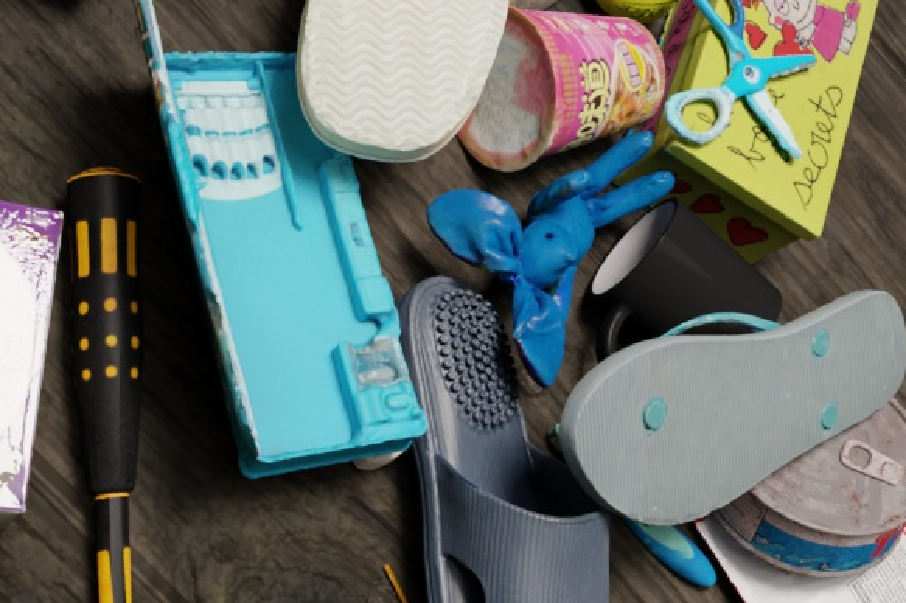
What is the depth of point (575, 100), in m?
0.807
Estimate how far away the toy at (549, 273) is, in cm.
80.7
